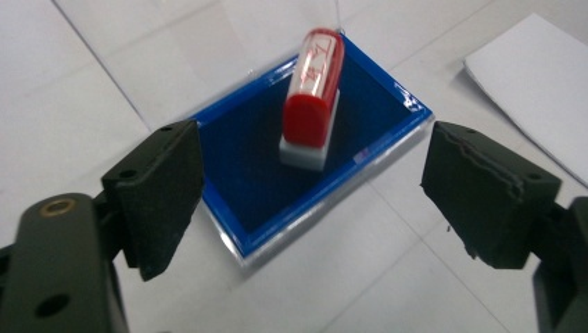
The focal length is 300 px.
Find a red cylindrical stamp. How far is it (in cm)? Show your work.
Pixel: (316, 72)
Edges: (300, 145), (324, 29)
Size in the image = √((324 - 300)² + (145 - 29)²) = 118 px
True size ≈ 5.2 cm
Depth = focal length · true size / size in the image = 300 · 5.2 / 118 = 13.2 cm
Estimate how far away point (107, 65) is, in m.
0.206
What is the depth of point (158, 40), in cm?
21.6
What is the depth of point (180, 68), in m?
0.205
